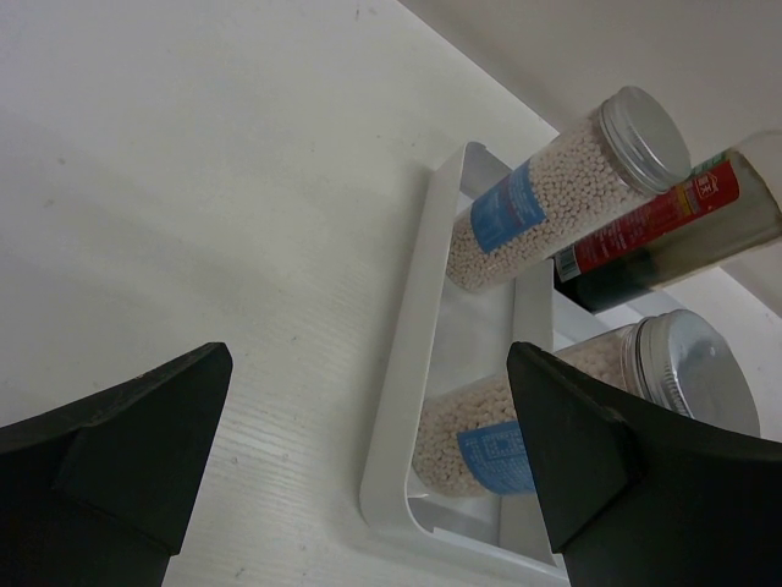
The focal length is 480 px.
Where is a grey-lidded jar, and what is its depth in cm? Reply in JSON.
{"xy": [623, 153], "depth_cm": 23.2}
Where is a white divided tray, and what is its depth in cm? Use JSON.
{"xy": [455, 336], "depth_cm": 32.1}
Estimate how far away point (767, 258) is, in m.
0.662
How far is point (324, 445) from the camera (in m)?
0.242
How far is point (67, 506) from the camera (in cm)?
7.7
